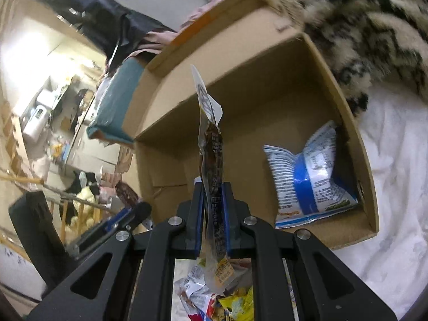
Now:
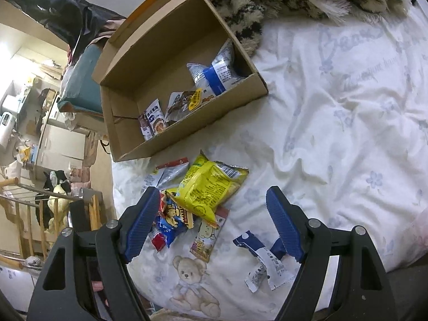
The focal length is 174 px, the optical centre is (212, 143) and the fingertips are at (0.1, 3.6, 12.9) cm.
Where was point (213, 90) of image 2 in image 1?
[301, 206]
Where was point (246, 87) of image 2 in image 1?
[349, 224]
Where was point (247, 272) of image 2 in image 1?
out of view
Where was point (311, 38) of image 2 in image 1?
[422, 136]
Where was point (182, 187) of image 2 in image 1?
[241, 313]
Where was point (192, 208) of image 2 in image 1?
out of view
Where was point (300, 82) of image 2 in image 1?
[400, 206]
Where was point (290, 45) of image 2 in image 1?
[398, 140]
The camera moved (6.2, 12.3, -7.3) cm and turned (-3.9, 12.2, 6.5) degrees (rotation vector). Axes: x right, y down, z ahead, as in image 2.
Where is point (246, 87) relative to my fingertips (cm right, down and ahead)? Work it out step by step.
Match in image 1: (349, 224)
Lens distortion: too large to triangulate
Depth ≈ 19.7 cm
Right of the camera ≈ 4.0 cm
Down from the camera ≈ -6.6 cm
From the fingertips = (right, down, depth) - fingertips = (4.0, -6.6, 19.7) - (0.1, 3.6, 12.9) = (3.9, -10.2, 6.8) cm
Is that point where the fingertips would close? no
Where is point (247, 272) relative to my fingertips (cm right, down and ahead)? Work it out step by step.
Match in image 1: out of view, so can't triangulate
Depth ≈ 18.4 cm
Right of the camera ≈ 4.7 cm
Down from the camera ≈ 17.4 cm
From the fingertips = (right, down, depth) - fingertips = (4.7, 17.4, 18.4) - (0.1, 3.6, 12.9) = (4.6, 13.8, 5.5) cm
Is that point where the fingertips would close? no
